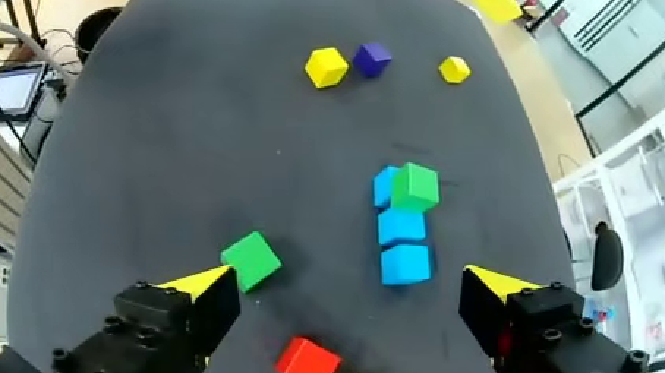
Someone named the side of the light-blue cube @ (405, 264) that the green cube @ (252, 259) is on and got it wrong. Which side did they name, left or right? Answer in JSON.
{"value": "right"}
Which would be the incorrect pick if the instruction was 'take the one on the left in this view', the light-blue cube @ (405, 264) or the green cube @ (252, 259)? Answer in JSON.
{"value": "the light-blue cube"}
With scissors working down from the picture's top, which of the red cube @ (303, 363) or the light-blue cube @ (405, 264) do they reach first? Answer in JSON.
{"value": "the light-blue cube"}
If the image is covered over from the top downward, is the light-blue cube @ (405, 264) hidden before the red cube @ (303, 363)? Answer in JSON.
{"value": "yes"}
